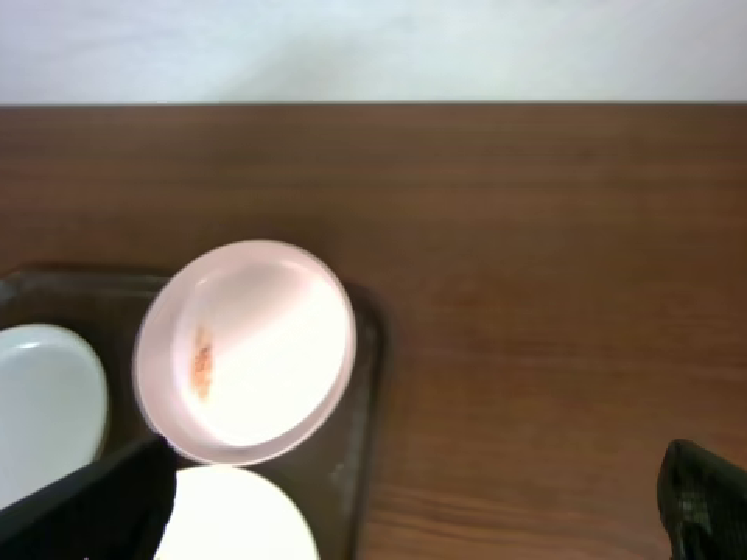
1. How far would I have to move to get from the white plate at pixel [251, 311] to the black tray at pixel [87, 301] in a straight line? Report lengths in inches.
7.0 in.
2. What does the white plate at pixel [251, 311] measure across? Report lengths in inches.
7.5 in.
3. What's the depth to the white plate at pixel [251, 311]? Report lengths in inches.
17.7 in.
